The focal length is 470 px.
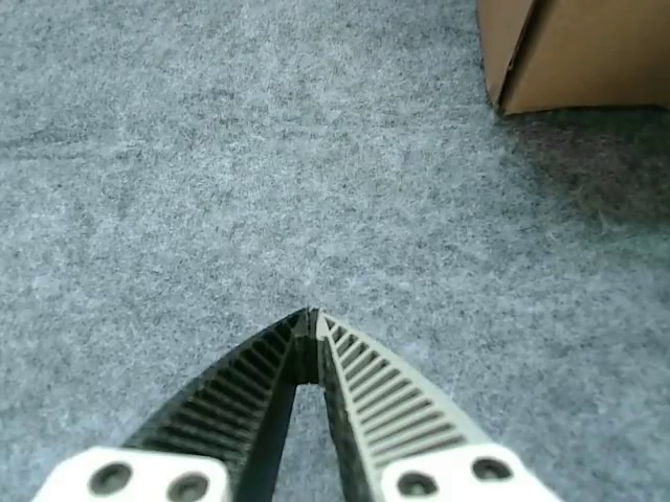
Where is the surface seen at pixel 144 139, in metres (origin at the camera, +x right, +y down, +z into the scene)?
(-0.065, -0.038, 0.162)

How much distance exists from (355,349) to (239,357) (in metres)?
0.03

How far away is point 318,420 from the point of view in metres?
0.13

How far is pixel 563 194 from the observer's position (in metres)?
0.14

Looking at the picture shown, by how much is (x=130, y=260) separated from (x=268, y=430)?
0.280ft

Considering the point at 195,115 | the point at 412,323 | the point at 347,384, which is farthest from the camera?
the point at 195,115

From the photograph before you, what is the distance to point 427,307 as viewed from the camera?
13.6 cm

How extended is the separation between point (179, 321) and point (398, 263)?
0.07 m

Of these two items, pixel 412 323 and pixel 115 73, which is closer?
pixel 412 323

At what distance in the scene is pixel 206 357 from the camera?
141 millimetres

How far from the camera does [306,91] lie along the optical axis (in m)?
0.16

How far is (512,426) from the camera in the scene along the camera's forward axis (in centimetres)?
12.7

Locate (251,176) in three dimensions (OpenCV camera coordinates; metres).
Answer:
(-0.027, -0.024, 0.154)

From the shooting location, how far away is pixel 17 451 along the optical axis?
0.14 meters

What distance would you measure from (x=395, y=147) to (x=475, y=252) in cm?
4.2

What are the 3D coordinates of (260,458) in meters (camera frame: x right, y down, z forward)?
(-0.013, 0.038, 0.086)

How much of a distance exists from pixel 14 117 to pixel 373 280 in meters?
0.14

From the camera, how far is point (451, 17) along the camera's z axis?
0.16 meters

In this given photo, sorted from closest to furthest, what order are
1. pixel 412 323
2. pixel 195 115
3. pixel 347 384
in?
pixel 347 384
pixel 412 323
pixel 195 115

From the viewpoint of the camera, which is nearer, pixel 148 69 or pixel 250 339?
pixel 250 339

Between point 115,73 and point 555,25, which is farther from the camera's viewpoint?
point 115,73

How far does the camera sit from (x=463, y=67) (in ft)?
0.51

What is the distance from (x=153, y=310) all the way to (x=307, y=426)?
0.06 meters
